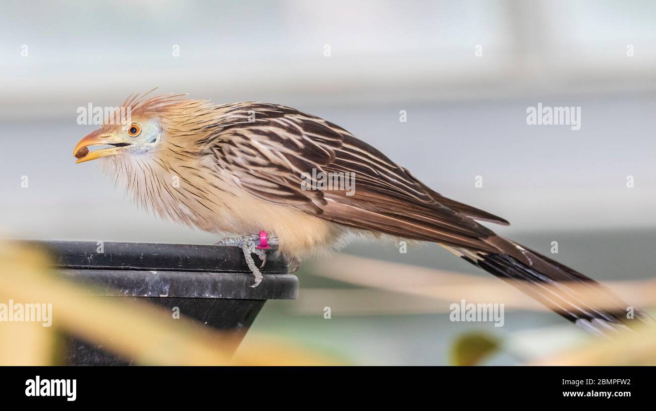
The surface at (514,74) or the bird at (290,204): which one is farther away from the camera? The surface at (514,74)
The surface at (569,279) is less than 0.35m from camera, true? Nope
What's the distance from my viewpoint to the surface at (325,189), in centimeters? 58.1cm
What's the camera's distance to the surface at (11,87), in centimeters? 83.8cm
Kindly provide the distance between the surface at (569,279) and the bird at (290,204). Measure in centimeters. 16.0cm
